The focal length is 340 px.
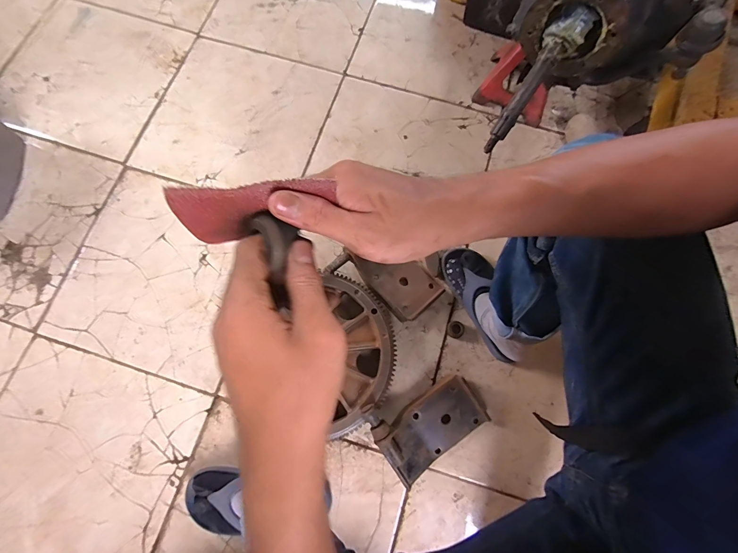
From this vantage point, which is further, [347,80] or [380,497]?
[347,80]

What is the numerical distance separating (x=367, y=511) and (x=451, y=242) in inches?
23.69

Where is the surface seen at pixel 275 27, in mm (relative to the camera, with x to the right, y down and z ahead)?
(-245, -652, 880)

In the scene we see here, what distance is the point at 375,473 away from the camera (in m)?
0.628

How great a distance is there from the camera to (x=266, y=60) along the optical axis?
2.800 feet

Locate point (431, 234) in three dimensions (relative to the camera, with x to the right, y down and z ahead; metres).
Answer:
(0.038, -0.026, 0.207)

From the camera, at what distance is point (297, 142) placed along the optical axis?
0.802 meters

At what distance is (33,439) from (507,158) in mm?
1150

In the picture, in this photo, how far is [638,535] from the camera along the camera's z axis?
0.318 m

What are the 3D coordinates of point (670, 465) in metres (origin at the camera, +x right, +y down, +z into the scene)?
(0.296, 0.186, 0.330)

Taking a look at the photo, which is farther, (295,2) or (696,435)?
(295,2)

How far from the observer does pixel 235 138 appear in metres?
0.798

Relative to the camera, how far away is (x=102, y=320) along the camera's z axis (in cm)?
69.8

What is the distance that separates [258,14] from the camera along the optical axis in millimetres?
887

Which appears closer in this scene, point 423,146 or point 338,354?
point 338,354

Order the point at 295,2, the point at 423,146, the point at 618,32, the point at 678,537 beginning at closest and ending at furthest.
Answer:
the point at 678,537 < the point at 618,32 < the point at 423,146 < the point at 295,2

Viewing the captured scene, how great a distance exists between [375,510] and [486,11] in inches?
45.19

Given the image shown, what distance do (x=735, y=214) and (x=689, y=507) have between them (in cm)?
27.0

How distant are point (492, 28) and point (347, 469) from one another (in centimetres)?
109.3

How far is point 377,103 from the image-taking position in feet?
2.729

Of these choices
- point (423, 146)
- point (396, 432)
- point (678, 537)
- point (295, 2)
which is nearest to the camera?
point (678, 537)

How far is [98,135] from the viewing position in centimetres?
78.4

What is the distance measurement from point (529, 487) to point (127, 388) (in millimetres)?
795
